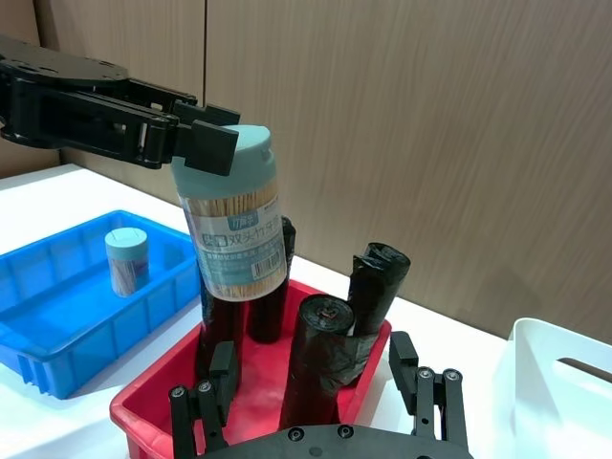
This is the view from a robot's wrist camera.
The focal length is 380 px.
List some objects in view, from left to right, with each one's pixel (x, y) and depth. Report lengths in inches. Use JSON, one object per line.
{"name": "blue plastic bin", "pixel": [62, 322], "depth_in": 17.4}
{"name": "red plastic bin", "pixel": [142, 409], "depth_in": 12.5}
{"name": "black plastic bag roll", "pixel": [223, 320], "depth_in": 13.4}
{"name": "black plastic bag roll", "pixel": [265, 318], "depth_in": 17.6}
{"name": "black plastic bag roll", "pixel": [322, 360], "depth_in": 11.1}
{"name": "black plastic bag roll", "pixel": [377, 276], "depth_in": 14.6}
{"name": "white plastic basket", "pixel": [545, 407], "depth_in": 16.6}

